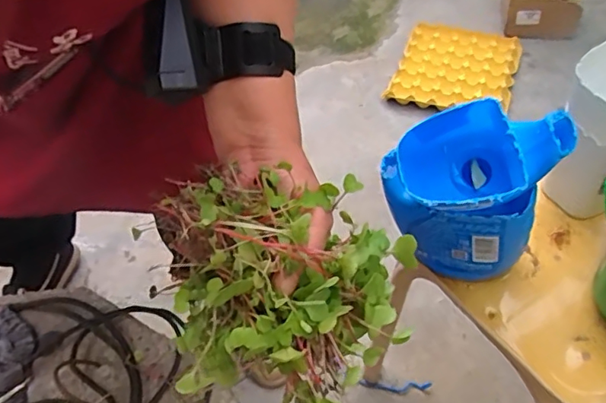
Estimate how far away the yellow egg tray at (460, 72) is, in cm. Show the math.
Edges: (398, 61), (514, 81)
Physical size ~ 29.5 cm
Size in pixels = sqrt((514 - 398)**2 + (81 - 61)**2) = 118 px
Focal length ~ 540 px
Depth = focal length * physical size / size in pixels = 540 * 29.5 / 118 = 135.0 cm
